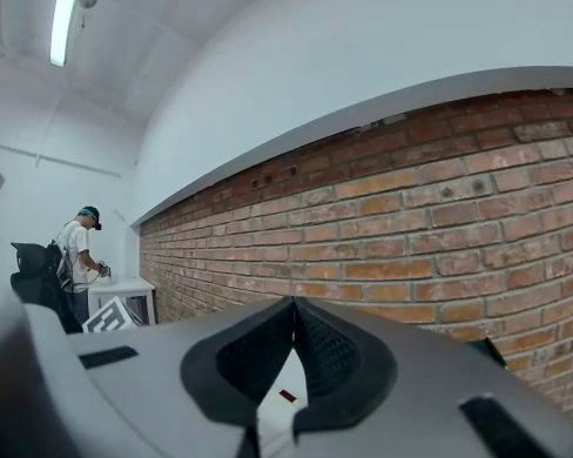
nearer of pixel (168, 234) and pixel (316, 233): pixel (316, 233)
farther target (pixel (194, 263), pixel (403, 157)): pixel (194, 263)
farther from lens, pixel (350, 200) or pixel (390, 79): pixel (350, 200)
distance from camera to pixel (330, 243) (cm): 53.1
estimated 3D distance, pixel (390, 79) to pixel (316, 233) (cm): 47.7
